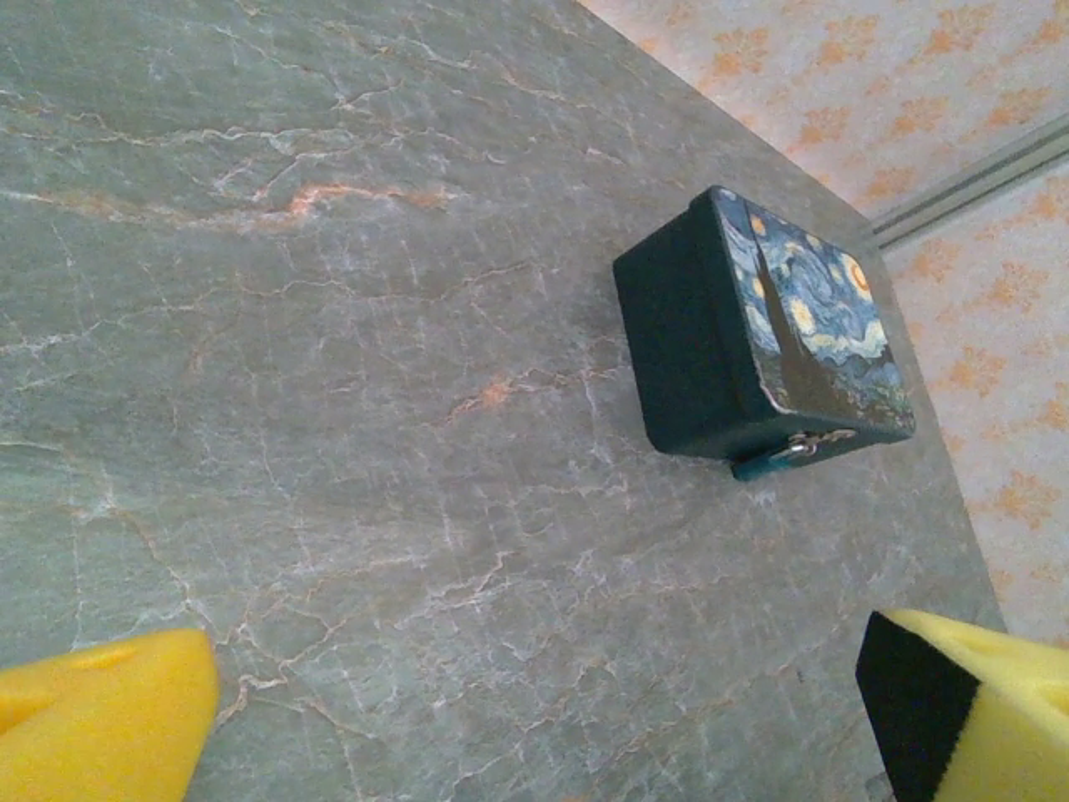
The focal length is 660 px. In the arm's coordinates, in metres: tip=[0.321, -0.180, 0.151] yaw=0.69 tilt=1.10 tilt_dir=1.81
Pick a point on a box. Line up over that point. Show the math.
Box: pixel (760, 326)
Going straight down, the gripper lands at: (225, 696)
Offset right in the picture ≈ 0.194 m
Offset up in the picture ≈ 0.168 m
Picture right, in the arm's axes = (cos(yaw), sin(yaw)) = (cos(0.69), sin(0.69)) = (0.771, 0.637)
Picture up, in the arm's axes = (-sin(yaw), cos(yaw)) = (-0.637, 0.771)
Move = offset right × picture right + offset up × picture up = 0.194 × (0.771, 0.637) + 0.168 × (-0.637, 0.771) = (0.043, 0.253) m
Target = tip + move = (0.321, -0.180) + (0.043, 0.253) = (0.364, 0.073) m
Length of the move = √(0.043² + 0.253²) = 0.257 m
Lined up to begin with (within 0.02 m)? 0.257 ≥ 0.02, so no
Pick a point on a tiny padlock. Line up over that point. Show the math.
Tiny padlock: pixel (799, 448)
Going straight down, the gripper lands at: (225, 696)
Offset right in the picture ≈ 0.273 m
Offset up in the picture ≈ 0.135 m
Picture right, in the arm's axes = (cos(yaw), sin(yaw)) = (cos(0.69), sin(0.69)) = (0.771, 0.637)
Picture up, in the arm's axes = (-sin(yaw), cos(yaw)) = (-0.637, 0.771)
Move = offset right × picture right + offset up × picture up = 0.273 × (0.771, 0.637) + 0.135 × (-0.637, 0.771) = (0.124, 0.278) m
Target = tip + move = (0.321, -0.180) + (0.124, 0.278) = (0.445, 0.098) m
Length of the move = √(0.124² + 0.278²) = 0.304 m
Lined up to begin with (within 0.02 m)? 0.304 ≥ 0.02, so no
